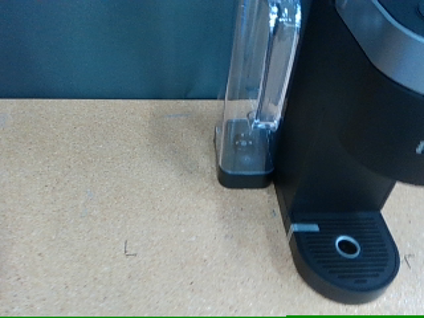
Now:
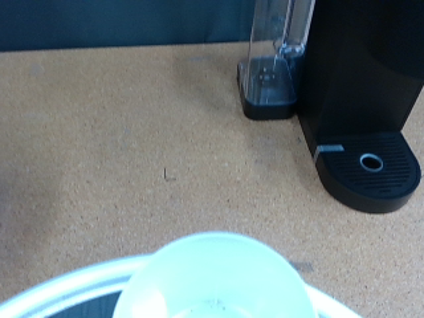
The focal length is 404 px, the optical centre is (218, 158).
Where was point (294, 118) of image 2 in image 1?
[271, 188]
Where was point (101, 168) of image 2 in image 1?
[56, 239]
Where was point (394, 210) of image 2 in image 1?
[370, 300]
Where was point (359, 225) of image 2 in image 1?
out of view
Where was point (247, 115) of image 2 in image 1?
[220, 182]
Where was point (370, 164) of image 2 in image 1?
[346, 249]
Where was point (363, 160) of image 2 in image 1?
[339, 244]
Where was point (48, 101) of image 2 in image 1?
[10, 157]
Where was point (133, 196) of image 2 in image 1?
[87, 274]
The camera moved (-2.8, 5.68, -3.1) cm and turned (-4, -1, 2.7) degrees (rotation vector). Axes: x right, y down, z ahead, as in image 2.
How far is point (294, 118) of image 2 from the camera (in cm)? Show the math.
Same point in image 1: (271, 188)
Lens distortion: small
Corrected for the turn = (271, 188) rotated by (4, 1, -2.7) degrees = (279, 157)
Disparity in y = 157 − 118 = 39 px
Pixels from centre = 157 − 158 = -1 px
Depth = (focal length × move down − pixels from centre × move ahead) ÷ disparity = (404 × 5.68 − (-1) × (-3.1)) ÷ 39 = (2294.72 − 3.1) ÷ 39 = 2291.62 ÷ 39 = 58.8 cm
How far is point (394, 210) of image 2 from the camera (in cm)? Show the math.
Same point in image 1: (370, 300)
Lens distortion: small
Corrected for the turn = (370, 300) rotated by (4, 1, -2.7) degrees = (381, 263)
Disparity in y = 263 − 210 = 53 px
Pixels from centre = 263 − 158 = 105 px
Depth = (focal length × move down − pixels from centre × move ahead) ÷ disparity = (404 × 5.68 − 105 × (-3.1)) ÷ 53 = (2294.72 − (-325.5)) ÷ 53 = 2620.22 ÷ 53 = 49.4 cm
